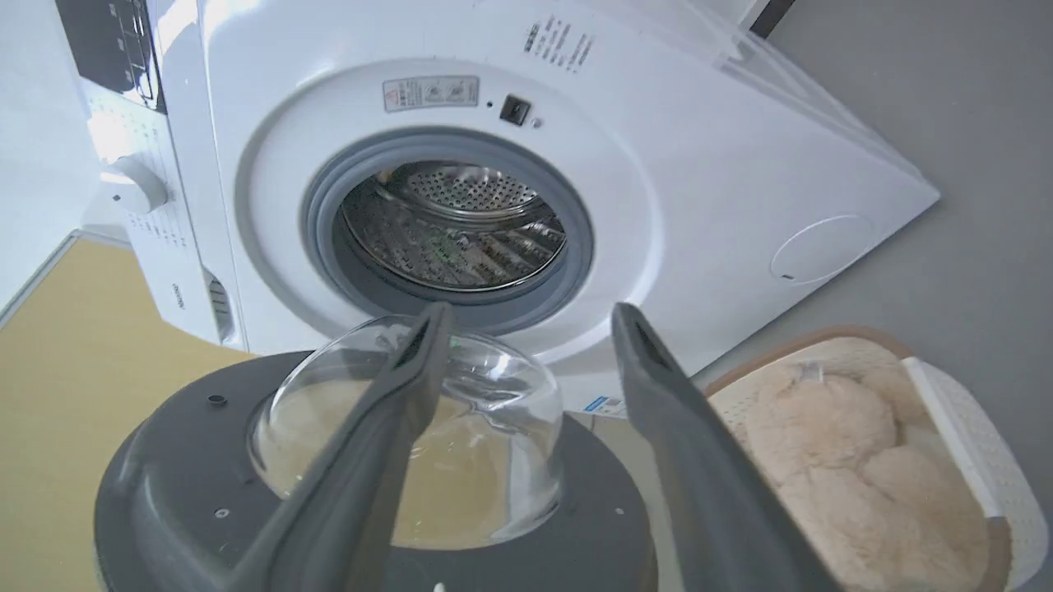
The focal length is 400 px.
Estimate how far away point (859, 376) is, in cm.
40.3
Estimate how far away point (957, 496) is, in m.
0.309
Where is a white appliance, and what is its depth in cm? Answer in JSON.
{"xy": [535, 161], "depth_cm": 38.4}
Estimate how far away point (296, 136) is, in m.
0.365
